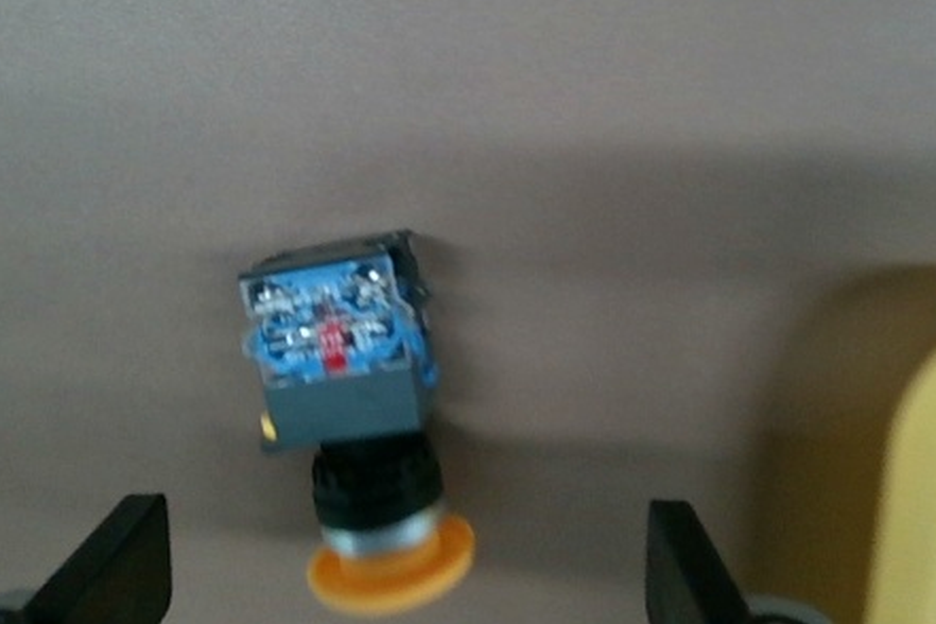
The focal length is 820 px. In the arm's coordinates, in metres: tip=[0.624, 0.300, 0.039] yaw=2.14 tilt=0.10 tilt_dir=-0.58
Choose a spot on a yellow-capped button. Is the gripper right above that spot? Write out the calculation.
Yellow-capped button: pixel (344, 402)
Going straight down, the gripper lands at: (428, 483)
Gap right in the picture: about -0.016 m
Gap up in the picture: about 0.021 m
Picture right, in the arm's axes = (cos(yaw), sin(yaw)) = (cos(2.14), sin(2.14)) = (-0.539, 0.842)
Picture up, in the arm's axes = (-sin(yaw), cos(yaw)) = (-0.842, -0.539)
Move = gap right * picture right + gap up * picture up = -0.016 * (-0.539, 0.842) + 0.021 * (-0.842, -0.539) = (-0.009, -0.025) m
New position = tip + move = (0.624, 0.300) + (-0.009, -0.025) = (0.615, 0.275) m
Length of the move = sqrt((-0.009)^2 + (-0.025)^2) = 0.027 m
Lined up (within 0.02 m)? 0.027 >= 0.02, so no
